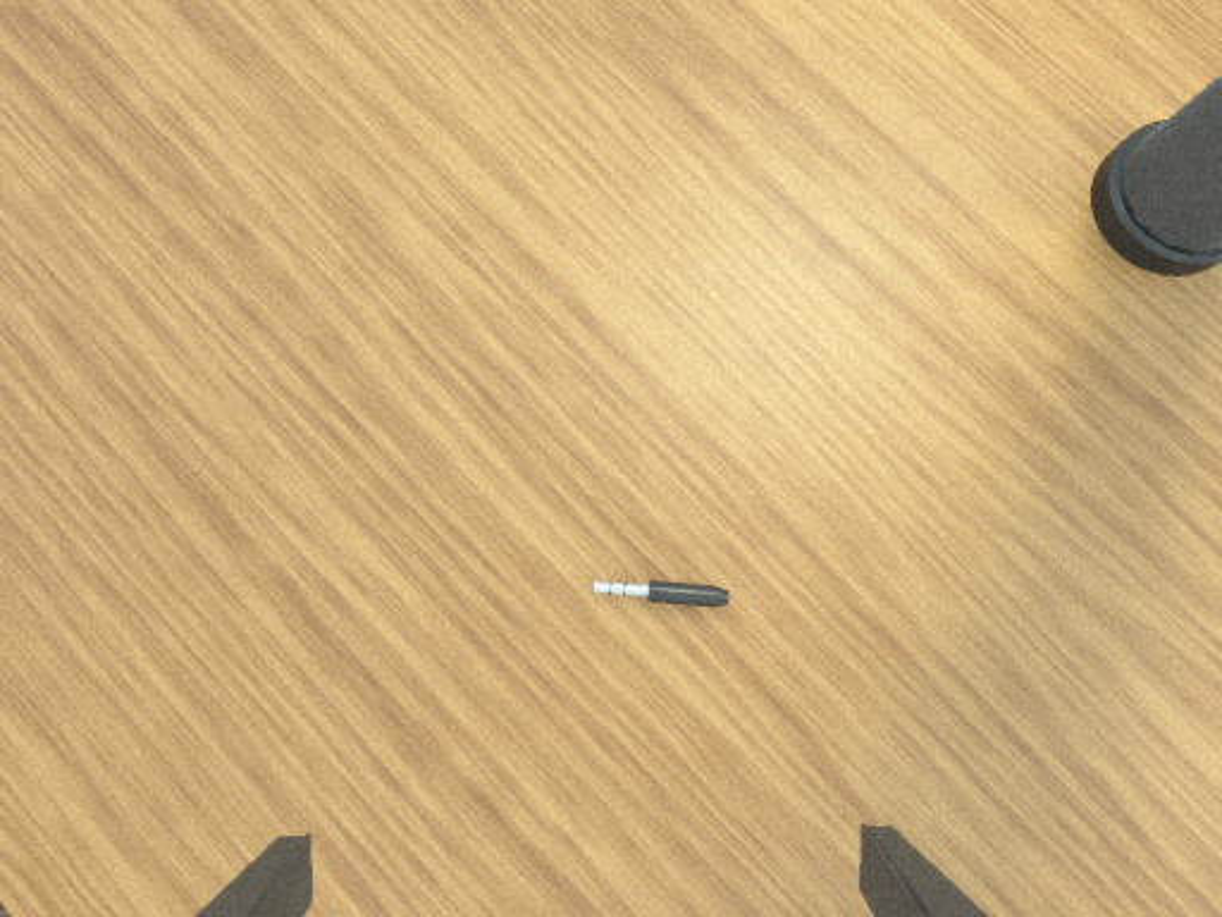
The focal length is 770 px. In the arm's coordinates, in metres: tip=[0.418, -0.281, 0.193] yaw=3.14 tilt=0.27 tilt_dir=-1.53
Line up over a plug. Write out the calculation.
Plug: at (667, 593)
Where the gripper would land: (594, 688)
Gap right in the picture ≈ 0.037 m
Gap up in the picture ≈ 0.048 m
Picture right, in the arm's axes = (cos(yaw), sin(yaw)) = (cos(3.14), sin(3.14)) = (-1.000, 0.002)
Picture up, in the arm's axes = (-sin(yaw), cos(yaw)) = (-0.002, -1.000)
Move = gap right × picture right + gap up × picture up = 0.037 × (-1.000, 0.002) + 0.048 × (-0.002, -1.000) = (-0.037, -0.048) m
Goal = tip + move = (0.418, -0.281) + (-0.037, -0.048) = (0.381, -0.329) m
Length of the move = √((-0.037)² + (-0.048)²) = 0.061 m
Lined up already (within 0.02 m)? 0.061 ≥ 0.02, so no
